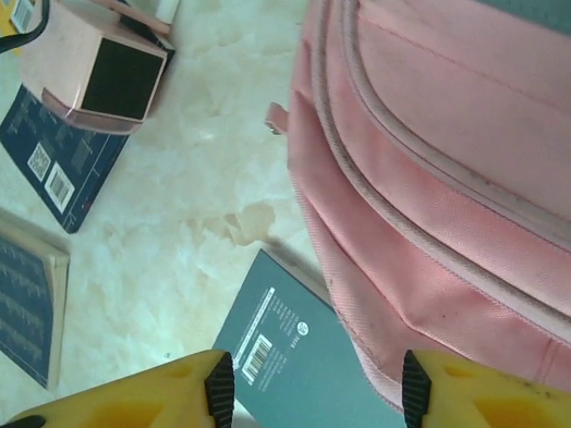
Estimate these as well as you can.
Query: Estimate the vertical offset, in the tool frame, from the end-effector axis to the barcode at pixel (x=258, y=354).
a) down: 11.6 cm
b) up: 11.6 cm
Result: a
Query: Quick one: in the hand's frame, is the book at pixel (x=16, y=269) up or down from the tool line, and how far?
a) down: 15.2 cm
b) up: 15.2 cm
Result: a
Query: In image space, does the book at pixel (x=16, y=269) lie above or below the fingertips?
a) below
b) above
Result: b
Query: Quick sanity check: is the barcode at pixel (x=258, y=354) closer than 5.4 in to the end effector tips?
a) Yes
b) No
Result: b
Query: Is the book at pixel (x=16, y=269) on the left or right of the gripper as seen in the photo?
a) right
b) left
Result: b
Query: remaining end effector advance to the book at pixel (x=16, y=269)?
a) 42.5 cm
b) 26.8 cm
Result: b
